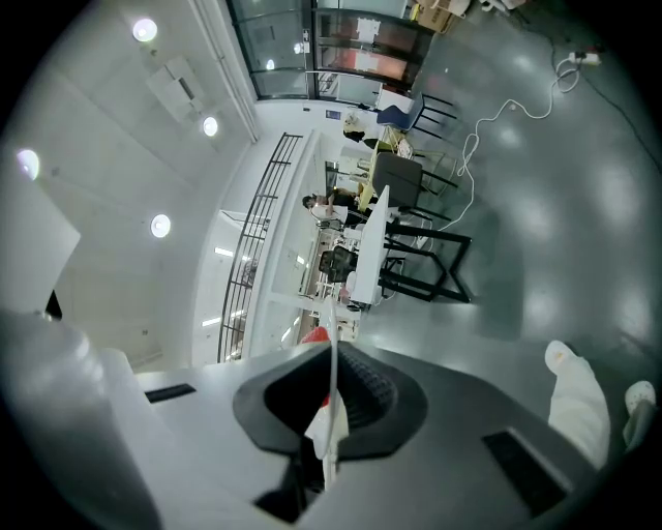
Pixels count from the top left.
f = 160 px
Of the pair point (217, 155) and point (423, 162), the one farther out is point (217, 155).
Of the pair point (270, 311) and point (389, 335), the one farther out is point (270, 311).
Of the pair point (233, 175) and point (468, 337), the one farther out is point (233, 175).
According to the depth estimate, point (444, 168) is 1.37 m from the camera.
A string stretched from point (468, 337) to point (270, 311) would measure 4.27 m.
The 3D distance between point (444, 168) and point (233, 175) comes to 5.93 m.
